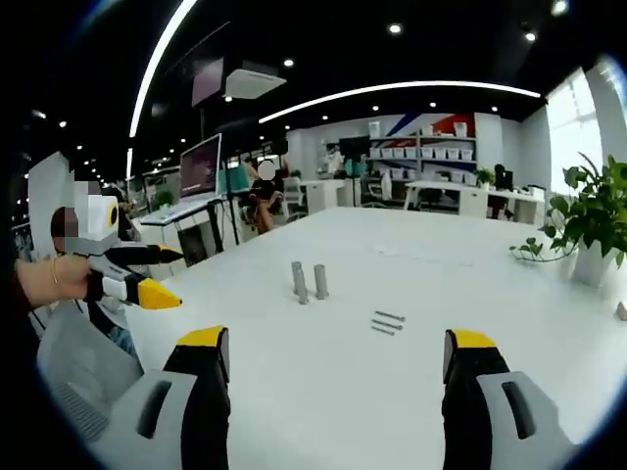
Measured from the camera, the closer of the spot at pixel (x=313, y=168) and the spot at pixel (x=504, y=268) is the spot at pixel (x=504, y=268).
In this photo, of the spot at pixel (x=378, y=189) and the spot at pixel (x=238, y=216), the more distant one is the spot at pixel (x=378, y=189).
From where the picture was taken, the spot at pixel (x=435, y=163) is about 4.57 meters away.
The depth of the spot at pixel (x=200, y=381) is 0.07 meters.
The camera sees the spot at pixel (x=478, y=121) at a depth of 3.63 meters.
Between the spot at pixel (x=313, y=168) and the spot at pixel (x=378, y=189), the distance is 2.09 meters.
